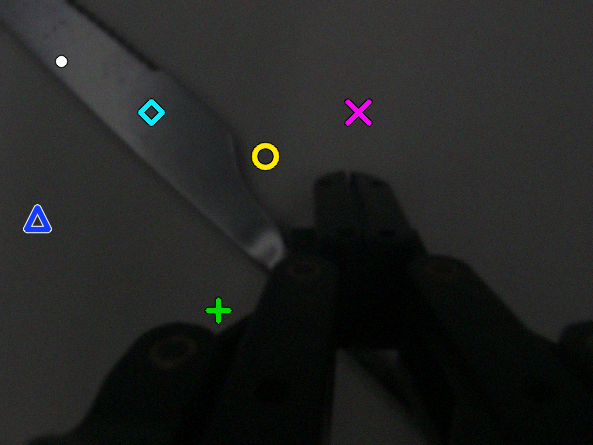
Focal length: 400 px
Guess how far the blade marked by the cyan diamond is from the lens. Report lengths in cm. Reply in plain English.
Looks like 10.8 centimetres.
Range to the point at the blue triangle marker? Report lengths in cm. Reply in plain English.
The depth is 10.8 centimetres.
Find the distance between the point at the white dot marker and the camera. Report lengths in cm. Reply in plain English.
About 10.7 centimetres.
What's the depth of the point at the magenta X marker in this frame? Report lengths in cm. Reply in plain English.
The depth is 10.9 centimetres.
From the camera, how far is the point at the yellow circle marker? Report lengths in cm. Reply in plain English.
Roughly 10.9 centimetres from the viewpoint.
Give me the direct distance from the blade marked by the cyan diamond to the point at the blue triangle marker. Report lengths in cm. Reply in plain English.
Somewhere around 4.0 centimetres.
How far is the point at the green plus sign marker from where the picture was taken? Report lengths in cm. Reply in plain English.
I'd say 10.9 centimetres.
